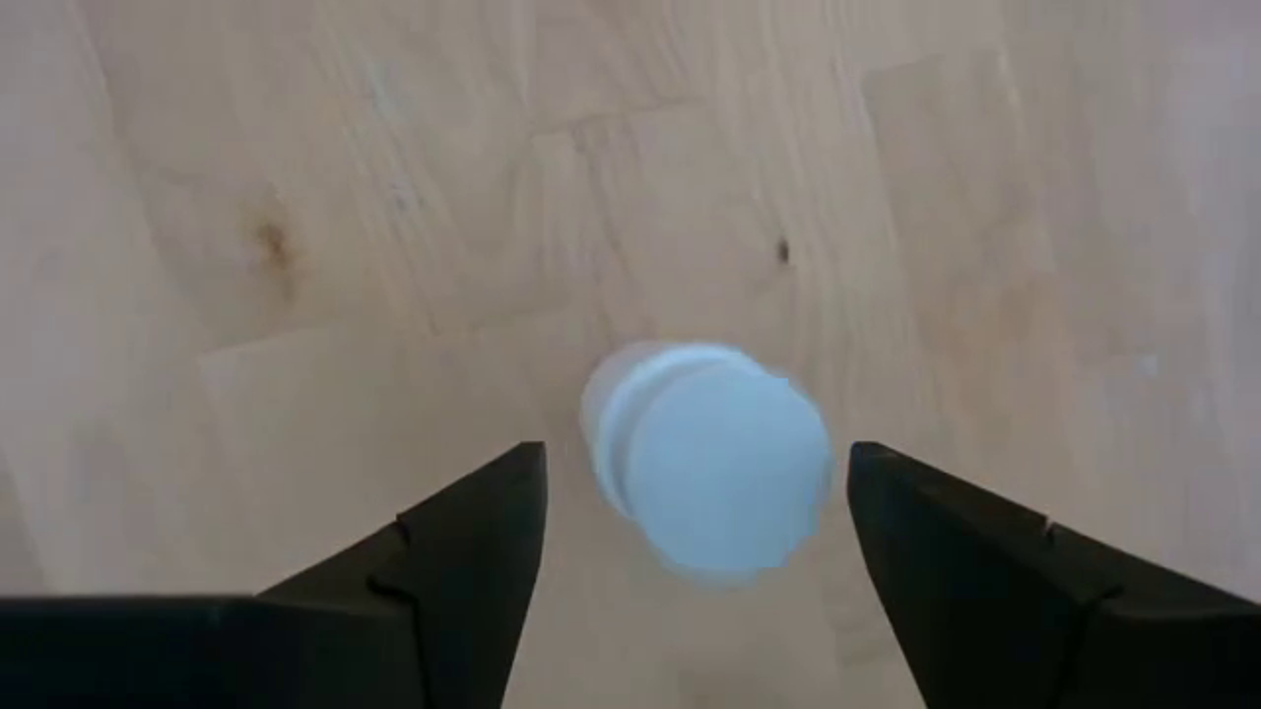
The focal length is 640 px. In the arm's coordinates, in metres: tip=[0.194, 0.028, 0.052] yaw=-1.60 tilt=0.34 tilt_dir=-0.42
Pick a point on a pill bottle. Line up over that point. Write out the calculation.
Pill bottle: at (704, 457)
Where the gripper would land: (695, 466)
Offset right in the image ~ -0.001 m
Offset up in the image ~ 0.004 m
Image right, in the arm's axes = (cos(yaw), sin(yaw)) = (cos(-1.60), sin(-1.60)) = (-0.029, -1.000)
Image up, in the arm's axes = (-sin(yaw), cos(yaw)) = (1.000, -0.029)
Move = offset right * image right + offset up * image up = -0.001 * (-0.029, -1.000) + 0.004 * (1.000, -0.029) = (0.004, 0.001) m
Goal = tip + move = (0.194, 0.028) + (0.004, 0.001) = (0.198, 0.029) m
Length of the move = sqrt(0.004**2 + 0.001**2) = 0.004 m
Already lined up (within 0.02 m)? 0.004 < 0.02, so yes
